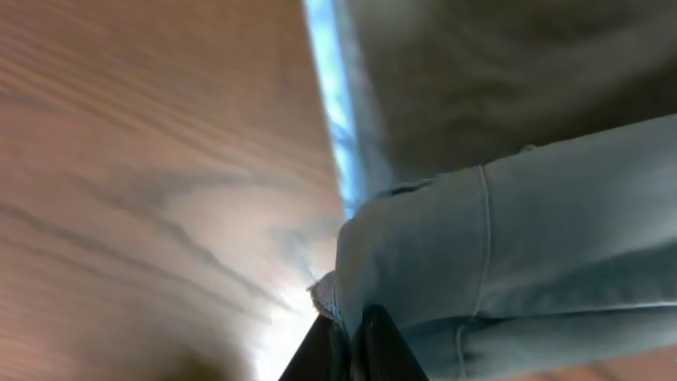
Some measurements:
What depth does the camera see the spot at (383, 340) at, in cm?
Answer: It's 7 cm away.
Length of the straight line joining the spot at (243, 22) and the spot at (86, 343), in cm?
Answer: Roughly 22 cm in a straight line.
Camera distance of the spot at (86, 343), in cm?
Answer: Roughly 26 cm from the viewpoint.
